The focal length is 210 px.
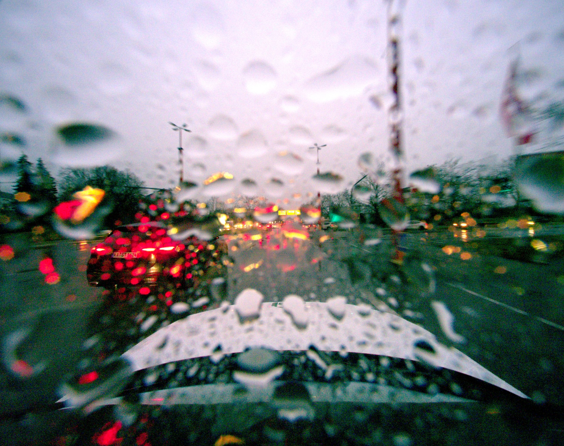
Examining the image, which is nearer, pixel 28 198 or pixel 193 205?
pixel 193 205

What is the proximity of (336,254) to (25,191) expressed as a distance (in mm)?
78191

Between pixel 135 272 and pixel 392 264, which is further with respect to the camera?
pixel 392 264

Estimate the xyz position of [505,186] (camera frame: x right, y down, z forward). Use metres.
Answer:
(6.48, -1.02, 6.21)

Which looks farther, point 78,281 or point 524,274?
point 524,274

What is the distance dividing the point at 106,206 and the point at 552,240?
60975 mm

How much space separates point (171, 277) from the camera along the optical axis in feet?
13.4

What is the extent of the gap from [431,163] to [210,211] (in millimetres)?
23303

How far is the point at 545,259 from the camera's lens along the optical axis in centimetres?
746

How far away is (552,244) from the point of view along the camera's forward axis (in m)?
10.3

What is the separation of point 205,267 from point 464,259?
9466 millimetres

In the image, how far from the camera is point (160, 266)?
12.9 feet

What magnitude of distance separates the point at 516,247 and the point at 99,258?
15258mm

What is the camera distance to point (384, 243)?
652 cm

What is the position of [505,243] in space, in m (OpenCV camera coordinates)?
(12.07, 1.16, 11.62)

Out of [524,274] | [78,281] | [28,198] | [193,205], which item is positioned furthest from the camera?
[28,198]

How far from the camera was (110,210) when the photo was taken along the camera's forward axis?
42.9 meters

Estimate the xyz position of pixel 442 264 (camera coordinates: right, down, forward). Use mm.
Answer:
(5525, 1466, 7429)

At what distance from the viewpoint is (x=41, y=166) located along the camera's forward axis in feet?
184

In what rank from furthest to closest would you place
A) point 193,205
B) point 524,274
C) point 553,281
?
point 193,205
point 524,274
point 553,281

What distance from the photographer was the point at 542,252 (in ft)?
27.4

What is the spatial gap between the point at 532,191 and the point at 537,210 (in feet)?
217

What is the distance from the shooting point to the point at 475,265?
6.93 meters
